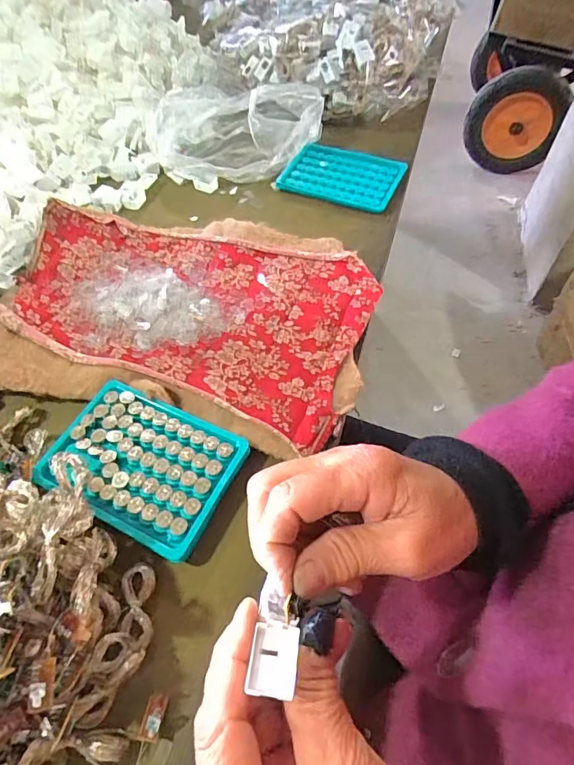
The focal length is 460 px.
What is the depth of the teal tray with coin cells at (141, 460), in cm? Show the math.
Edge pixels: (72, 422), (217, 507)
True span ≈ 12.3 cm
Span in pixels = √((217 - 72)² + (507 - 422)²) = 168 px
Distance from the camera = focal length · true span / span in pixels = 460 · 12.3 / 168 = 33.7 cm
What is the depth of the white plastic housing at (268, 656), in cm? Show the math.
Edge pixels: (281, 622), (268, 698)
True span ≈ 3.2 cm
Span in pixels = √((281 - 268)² + (698 - 622)²) = 77 px
Distance from the camera = focal length · true span / span in pixels = 460 · 3.2 / 77 = 19.1 cm
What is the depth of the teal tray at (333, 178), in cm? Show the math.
Edge pixels: (288, 164), (396, 189)
True span ≈ 12.8 cm
Span in pixels = √((396 - 288)² + (189 - 164)²) = 111 px
Distance from the camera = focal length · true span / span in pixels = 460 · 12.8 / 111 = 53.0 cm
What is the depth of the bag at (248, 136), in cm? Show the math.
Edge pixels: (152, 138), (321, 128)
True span ≈ 20.4 cm
Span in pixels = √((321 - 152)² + (138 - 128)²) = 169 px
Distance from the camera = focal length · true span / span in pixels = 460 · 20.4 / 169 = 55.5 cm
